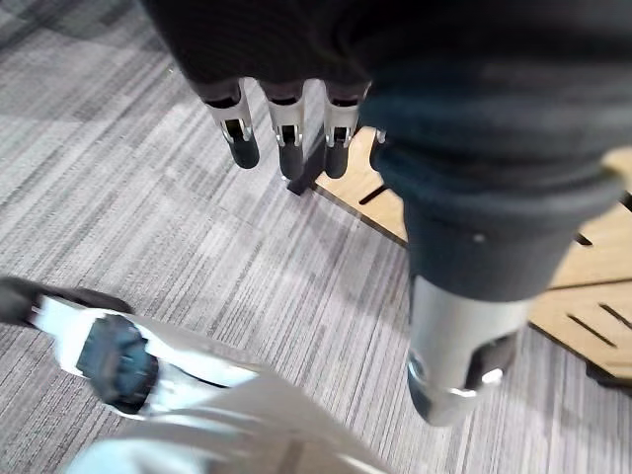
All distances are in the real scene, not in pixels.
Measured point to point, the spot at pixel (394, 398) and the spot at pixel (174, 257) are 24.5 inches apart.
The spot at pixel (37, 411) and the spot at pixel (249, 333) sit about 15.0 inches from each other.
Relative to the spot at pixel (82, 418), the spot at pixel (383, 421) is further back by 7.3 inches.
